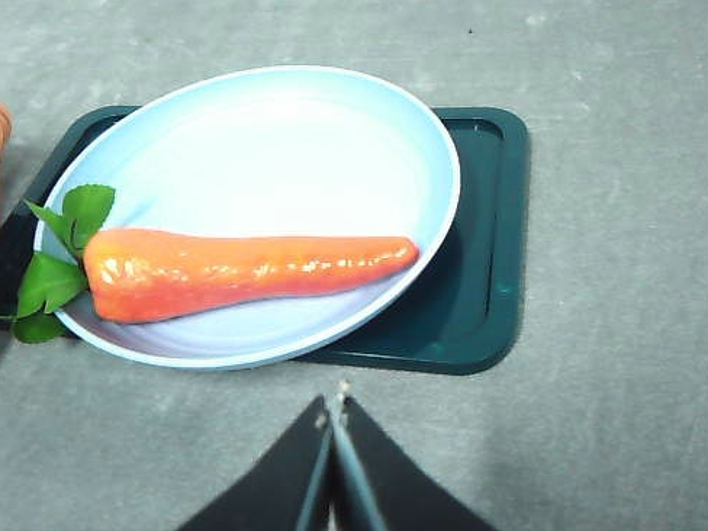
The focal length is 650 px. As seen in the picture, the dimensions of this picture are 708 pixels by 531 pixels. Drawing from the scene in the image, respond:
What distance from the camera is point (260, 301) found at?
28.9 cm

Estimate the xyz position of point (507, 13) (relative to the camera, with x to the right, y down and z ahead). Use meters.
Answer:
(0.099, -0.163, 0.434)

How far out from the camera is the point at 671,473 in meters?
0.23

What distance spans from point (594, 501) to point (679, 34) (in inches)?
11.52

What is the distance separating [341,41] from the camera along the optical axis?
44.0 centimetres

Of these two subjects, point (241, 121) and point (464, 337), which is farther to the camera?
point (241, 121)

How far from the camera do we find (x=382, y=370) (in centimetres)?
27.2

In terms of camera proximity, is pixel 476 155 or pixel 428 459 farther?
pixel 476 155

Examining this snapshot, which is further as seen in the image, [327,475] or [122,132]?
[122,132]

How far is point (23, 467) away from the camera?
0.861ft

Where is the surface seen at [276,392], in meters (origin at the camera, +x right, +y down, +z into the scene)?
(-0.032, 0.053, 0.271)

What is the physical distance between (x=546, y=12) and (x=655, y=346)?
0.834 feet

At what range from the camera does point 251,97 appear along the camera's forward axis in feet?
1.20

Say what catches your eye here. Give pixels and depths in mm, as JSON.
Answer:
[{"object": "smooth blue plate", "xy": [293, 145], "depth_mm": 353}]

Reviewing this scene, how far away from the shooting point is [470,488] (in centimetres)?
23.5

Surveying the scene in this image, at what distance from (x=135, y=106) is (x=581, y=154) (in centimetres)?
26.6

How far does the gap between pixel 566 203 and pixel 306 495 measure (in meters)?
0.26

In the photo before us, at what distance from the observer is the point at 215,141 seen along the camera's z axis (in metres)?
0.36
